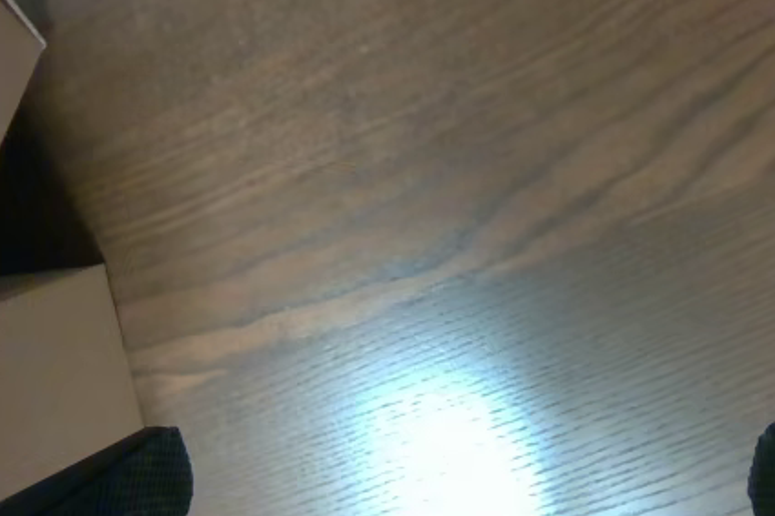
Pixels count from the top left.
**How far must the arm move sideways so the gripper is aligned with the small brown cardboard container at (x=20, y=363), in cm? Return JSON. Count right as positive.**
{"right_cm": -17.8}

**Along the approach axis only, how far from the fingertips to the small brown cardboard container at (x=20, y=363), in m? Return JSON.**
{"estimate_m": 0.120}

